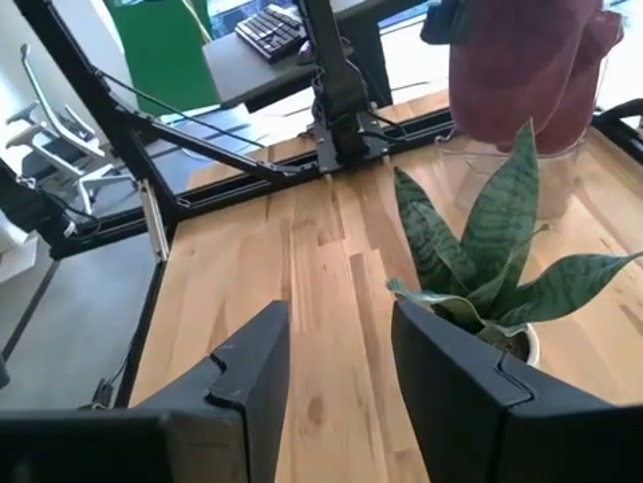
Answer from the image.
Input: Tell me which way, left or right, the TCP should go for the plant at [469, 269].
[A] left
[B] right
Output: [B]
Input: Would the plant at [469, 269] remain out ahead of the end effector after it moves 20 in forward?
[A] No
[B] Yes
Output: [A]
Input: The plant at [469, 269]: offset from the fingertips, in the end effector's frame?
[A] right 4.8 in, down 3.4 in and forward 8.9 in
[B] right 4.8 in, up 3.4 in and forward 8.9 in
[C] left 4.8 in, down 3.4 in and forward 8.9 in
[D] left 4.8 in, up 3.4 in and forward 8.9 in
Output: [A]
